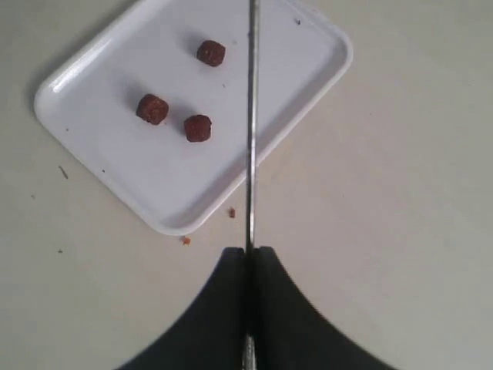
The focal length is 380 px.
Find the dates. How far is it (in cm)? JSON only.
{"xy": [197, 128], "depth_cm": 33.5}
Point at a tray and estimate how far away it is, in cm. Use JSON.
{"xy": [100, 69], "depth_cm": 36.3}
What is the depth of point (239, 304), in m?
0.088
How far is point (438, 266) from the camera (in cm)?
34.4
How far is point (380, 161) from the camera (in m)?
0.361
